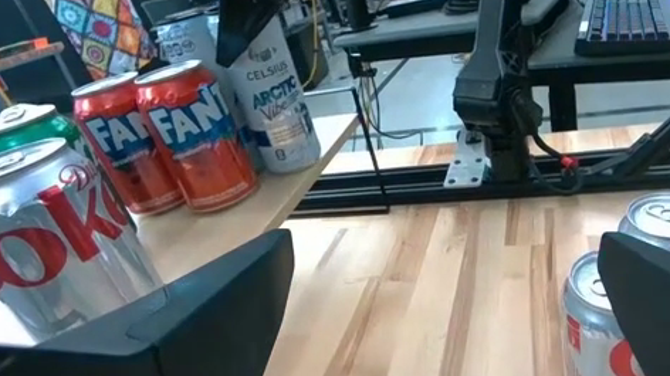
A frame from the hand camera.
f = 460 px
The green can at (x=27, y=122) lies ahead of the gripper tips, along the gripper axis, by 21.1 cm.
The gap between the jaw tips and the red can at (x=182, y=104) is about 31.7 cm.
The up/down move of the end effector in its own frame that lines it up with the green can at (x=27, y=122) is 2.2 cm down.
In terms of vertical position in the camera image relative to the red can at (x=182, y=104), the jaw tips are further down.
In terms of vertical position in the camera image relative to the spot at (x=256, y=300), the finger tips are further up.
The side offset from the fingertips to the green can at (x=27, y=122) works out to 27.4 cm left.
